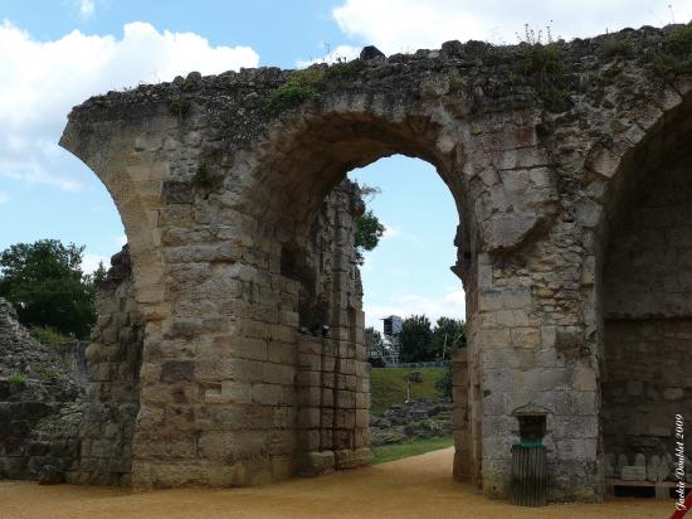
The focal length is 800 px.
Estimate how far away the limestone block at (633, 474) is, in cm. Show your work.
Opposite edges: (621, 473), (646, 473)
Real size ~ 27.2 cm
Apparent size = 646 - 621 = 25 px
Depth = focal length * real size / apparent size = 800 * 27.2 / 25 = 870.4 cm
